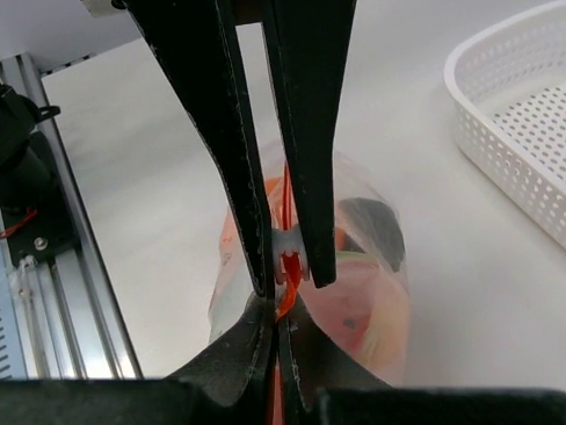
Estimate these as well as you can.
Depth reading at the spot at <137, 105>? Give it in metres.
0.611 meters.
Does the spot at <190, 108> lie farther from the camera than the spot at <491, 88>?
No.
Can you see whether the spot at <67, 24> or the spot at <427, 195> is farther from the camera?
The spot at <67, 24>.
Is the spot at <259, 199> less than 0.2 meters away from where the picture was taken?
Yes.
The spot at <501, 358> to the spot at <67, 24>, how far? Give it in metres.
0.750 meters.
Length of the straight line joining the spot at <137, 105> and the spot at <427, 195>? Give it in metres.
0.392 meters.
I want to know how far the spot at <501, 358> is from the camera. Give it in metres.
0.362 meters.
